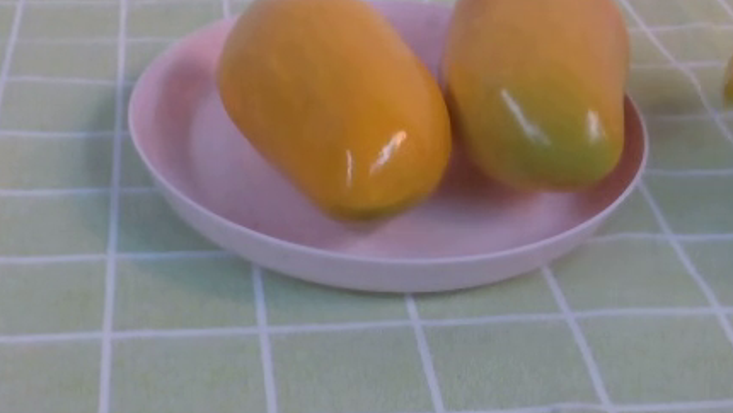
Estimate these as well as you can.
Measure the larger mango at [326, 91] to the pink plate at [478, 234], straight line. 7 cm.
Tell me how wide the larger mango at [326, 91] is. 6 cm.
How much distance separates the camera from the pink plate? 35 cm.
